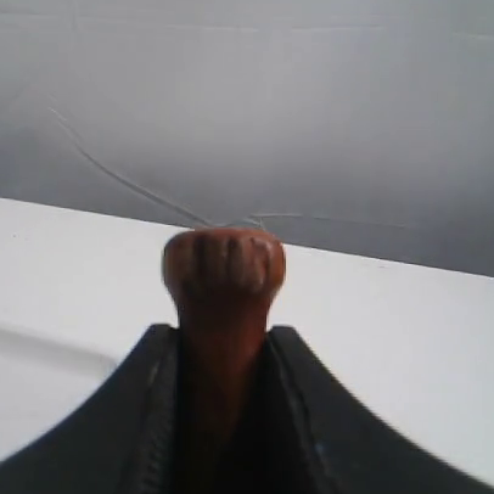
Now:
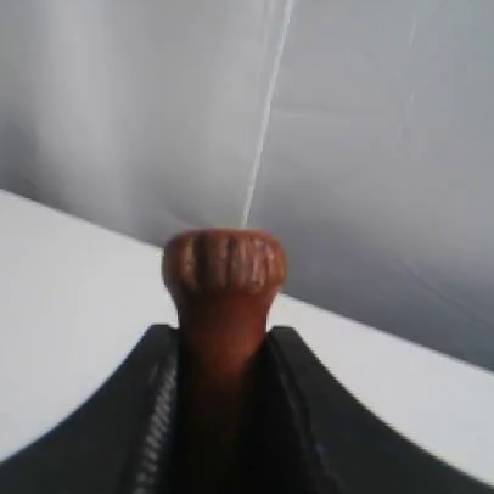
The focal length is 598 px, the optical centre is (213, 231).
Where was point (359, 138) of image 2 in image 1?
[31, 35]
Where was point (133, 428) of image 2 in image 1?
on the gripper
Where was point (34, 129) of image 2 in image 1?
out of view
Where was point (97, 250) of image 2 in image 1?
out of view
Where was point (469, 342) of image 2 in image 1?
hidden
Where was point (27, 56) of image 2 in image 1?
out of view
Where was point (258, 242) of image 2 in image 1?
moved
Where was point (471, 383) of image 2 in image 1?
[150, 229]
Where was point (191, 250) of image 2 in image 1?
moved
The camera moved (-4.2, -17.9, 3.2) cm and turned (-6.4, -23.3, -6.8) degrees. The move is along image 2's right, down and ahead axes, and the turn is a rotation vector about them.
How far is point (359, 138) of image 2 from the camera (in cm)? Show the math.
Match in image 1: (31, 35)
Lens distortion: small
Corrected for the turn = (31, 35) rotated by (6.4, 23.3, 6.8) degrees = (306, -41)
Disparity in y = -41 - 138 = -179 px
Pixels from centre = -41 - 231 = -272 px
Depth = (focal length · move down - pixels from centre · move ahead) / disparity = (598 · (-17.9) - (-272) · 3.2) / (-179) = (-10704.2 - (-870.4)) / (-179) = -9833.8 / (-179) = 54.9 cm
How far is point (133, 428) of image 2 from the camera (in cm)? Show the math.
Match in image 1: it moves with the camera, so can't triangulate
Depth by eye ≈ 7.7 cm
